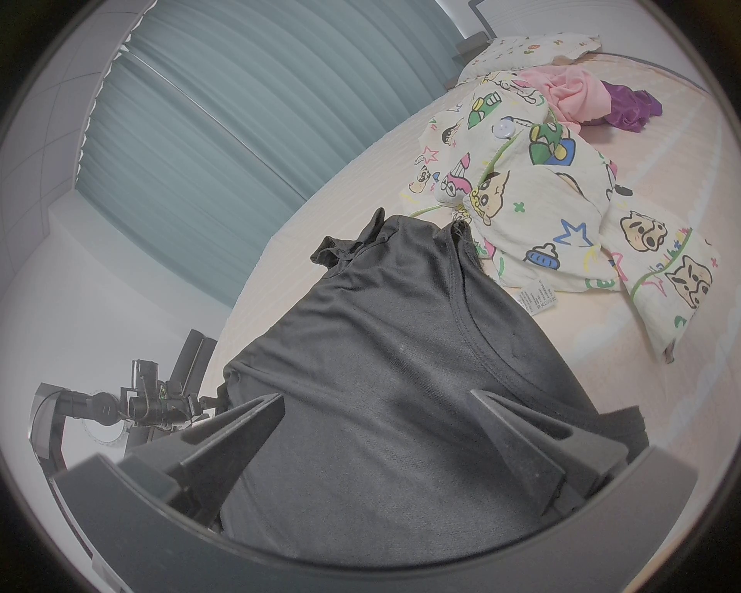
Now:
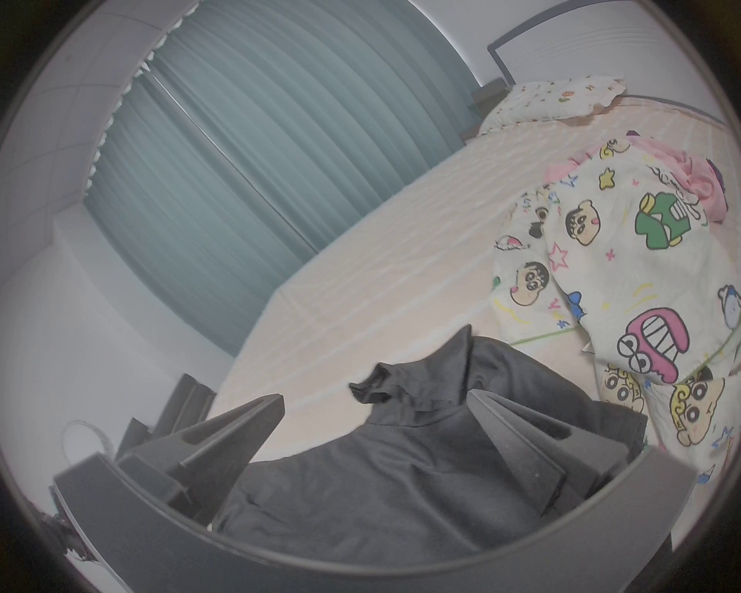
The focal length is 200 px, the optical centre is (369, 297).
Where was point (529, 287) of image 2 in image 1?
[419, 180]
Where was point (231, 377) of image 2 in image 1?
[235, 310]
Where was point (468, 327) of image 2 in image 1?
[381, 209]
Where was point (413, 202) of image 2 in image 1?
[386, 147]
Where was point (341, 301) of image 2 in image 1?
[319, 226]
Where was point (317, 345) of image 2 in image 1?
[299, 256]
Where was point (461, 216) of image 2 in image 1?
[411, 152]
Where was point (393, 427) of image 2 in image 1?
[333, 271]
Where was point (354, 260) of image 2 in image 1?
[333, 197]
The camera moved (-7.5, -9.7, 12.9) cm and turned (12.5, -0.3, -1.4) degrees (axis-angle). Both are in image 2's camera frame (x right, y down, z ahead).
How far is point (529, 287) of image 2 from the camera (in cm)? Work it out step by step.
Match in image 1: (419, 180)
Lens distortion: too large to triangulate
Depth ≈ 15.8 cm
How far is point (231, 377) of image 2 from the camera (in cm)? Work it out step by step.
Match in image 1: (235, 310)
Lens distortion: too large to triangulate
Depth ≈ 65.6 cm
